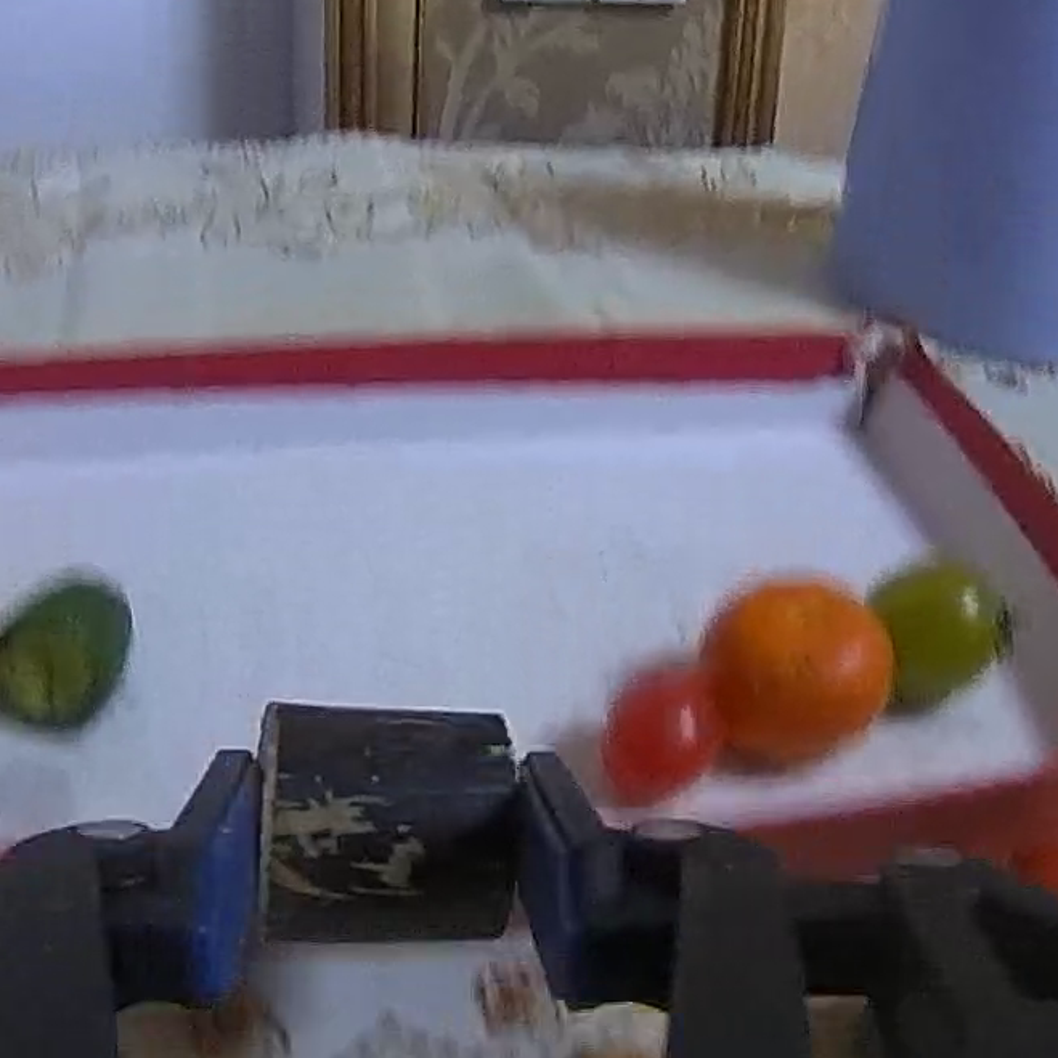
Measuring x from the photo's centre, increasing to the right, is the blue kettle's horizontal error negative or positive?
A) negative
B) positive
B
Does the red tomato at 663,736 need a bigger clear spot on the shelf than the blue kettle before the robot sets it down?
A) yes
B) no
B
If a gripper can open just wide enough to grasp the blue kettle, can it open wide enough to grasp the red tomato at 663,736?
A) yes
B) no
A
To bring the red tomato at 663,736 toward the blue kettle, should the gripper drag it rightward in the image?
A) yes
B) no
A
In top-left-origin pixel coordinates, would checking whether the y of the blue kettle is below the y of the red tomato at 663,736 numerically return true?
A) yes
B) no
A
A rangefinder aimed at the blue kettle accidentally measured the red tomato at 663,736 instead. Is the resulting reading for the blue kettle too high or too low?
A) too high
B) too low
B
